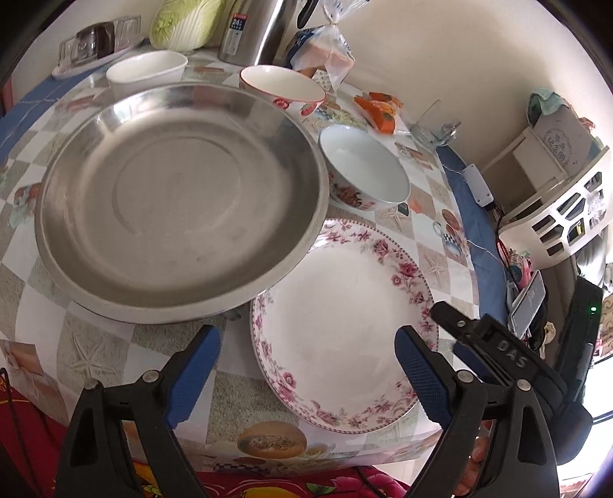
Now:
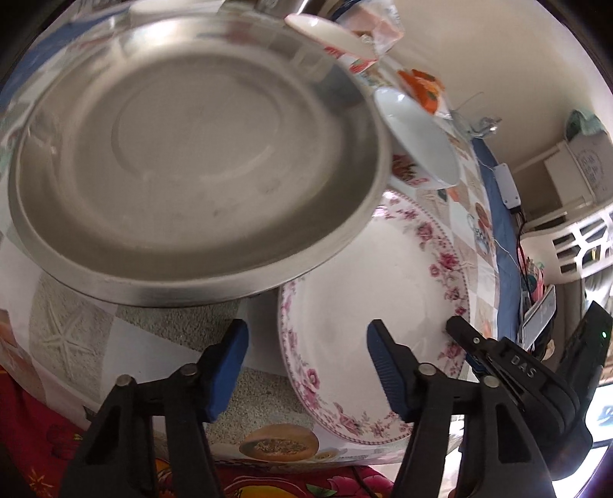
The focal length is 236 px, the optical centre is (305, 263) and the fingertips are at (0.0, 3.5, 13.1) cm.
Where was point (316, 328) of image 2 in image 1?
[288, 338]
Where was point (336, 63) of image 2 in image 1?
[285, 113]
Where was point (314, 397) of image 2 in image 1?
[290, 394]
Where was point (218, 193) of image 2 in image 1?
[199, 243]
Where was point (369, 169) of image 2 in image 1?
[311, 206]
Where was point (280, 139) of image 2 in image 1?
[242, 193]
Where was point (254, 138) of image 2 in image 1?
[222, 195]
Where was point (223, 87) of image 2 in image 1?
[194, 150]
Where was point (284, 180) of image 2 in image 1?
[248, 227]
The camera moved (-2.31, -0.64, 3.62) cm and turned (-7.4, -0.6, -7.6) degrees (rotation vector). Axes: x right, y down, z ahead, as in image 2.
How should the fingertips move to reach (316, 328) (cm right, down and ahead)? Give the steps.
Match in image 1: (288, 338)
Lens distortion: small
Without the rotation = (288, 338) rotated by (7.4, 0.6, 7.6) degrees = (283, 303)
Disparity in x = 283 - 316 = -33 px
Pixels from centre = 283 - 305 = -22 px
Depth = (focal length * move right - pixels from centre * move ahead) / disparity = (236 * (-2.31) - (-22) * 3.62) / (-33) = (-545.16 - (-79.64)) / (-33) = -465.52 / (-33) = 14.1 cm
Right of the camera = (x - centre x) * depth / focal length = (316 - 305) * 14.1 / 236 = 0.7 cm
Down from the camera = (y - centre y) * depth / focal length = (328 - 263) * 14.1 / 236 = 3.9 cm
From the fingertips = (right, down, depth) - fingertips = (0.7, 3.9, 14.1) - (0.0, 3.5, 13.1) = (0.7, 0.4, 1.0) cm
If I closed now, would that point be between the fingertips? maybe
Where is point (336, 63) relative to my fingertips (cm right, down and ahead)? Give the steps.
Match in image 1: (285, 113)
Lens distortion: too large to triangulate
Depth ~ 13.5 cm
Right of the camera ~ 2.4 cm
Down from the camera ~ -15.9 cm
From the fingertips = (right, down, depth) - fingertips = (2.4, -15.9, 13.5) - (0.0, 3.5, 13.1) = (2.4, -19.4, 0.4) cm
If I closed now, would that point be between the fingertips? no
